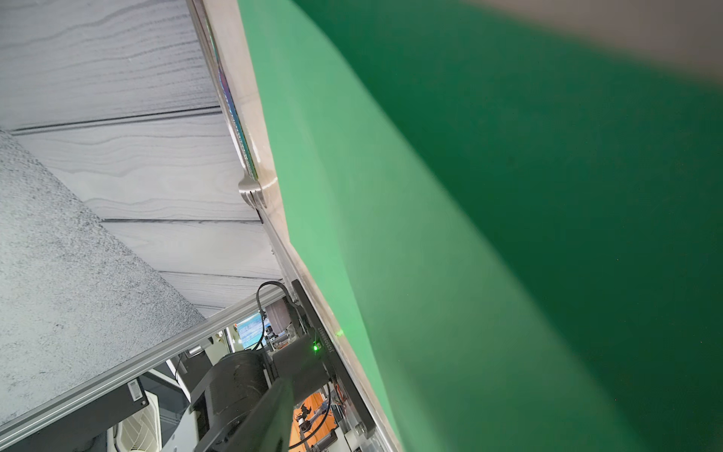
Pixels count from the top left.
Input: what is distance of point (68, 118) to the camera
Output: 29.0 centimeters
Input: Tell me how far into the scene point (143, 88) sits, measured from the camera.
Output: 30.3 centimeters
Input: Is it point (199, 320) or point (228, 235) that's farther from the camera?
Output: Point (199, 320)
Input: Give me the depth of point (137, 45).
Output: 27.9 centimeters
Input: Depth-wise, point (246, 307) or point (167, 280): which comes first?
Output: Point (167, 280)
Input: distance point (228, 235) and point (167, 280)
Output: 13.8 centimeters
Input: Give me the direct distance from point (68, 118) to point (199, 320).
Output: 43.7 centimeters
